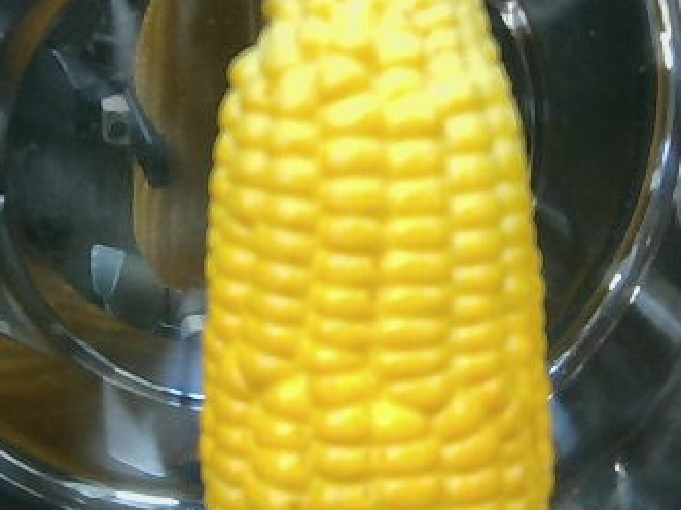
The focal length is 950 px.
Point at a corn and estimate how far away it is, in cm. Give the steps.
Location: (377, 455)
Edges: (208, 256), (538, 256)
Size in pixels = 538 - 208 = 330 px
Real size ≈ 3.9 cm
Depth = focal length · real size / size in pixels = 950 · 3.9 / 330 = 11.2 cm
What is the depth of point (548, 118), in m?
0.228
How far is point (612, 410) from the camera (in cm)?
23.2
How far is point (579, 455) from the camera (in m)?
0.236
